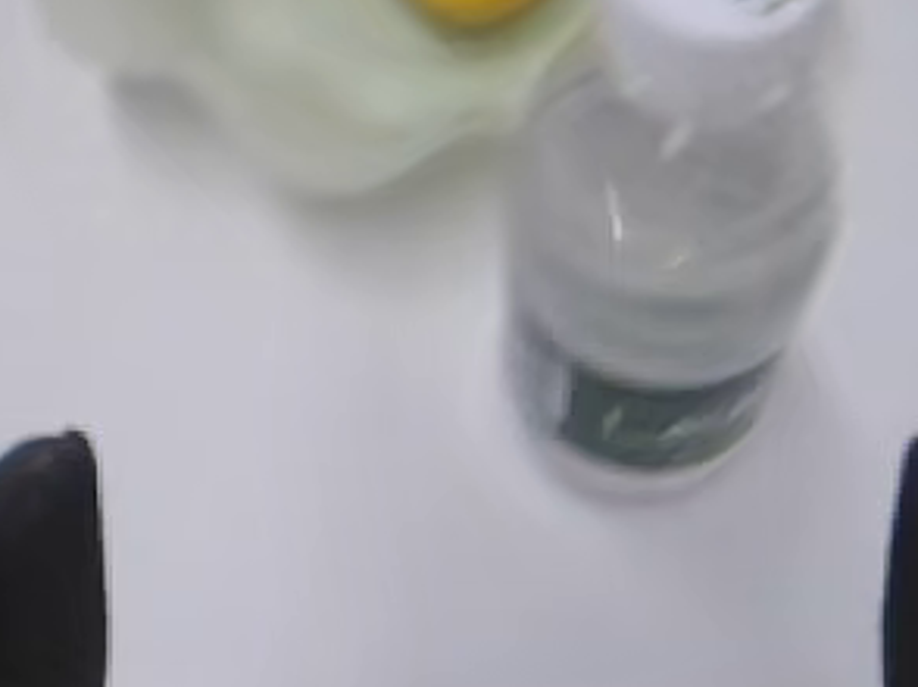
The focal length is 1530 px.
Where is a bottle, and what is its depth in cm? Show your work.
Position in the image: (672, 226)
Edges: (513, 174), (835, 174)
Size in pixels = 835 - 513 = 322 px
Physical size ~ 5.5 cm
Distance = focal length * physical size / size in pixels = 1530 * 5.5 / 322 = 26.1 cm
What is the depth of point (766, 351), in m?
0.279
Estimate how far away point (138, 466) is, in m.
0.355
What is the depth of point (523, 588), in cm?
33.9
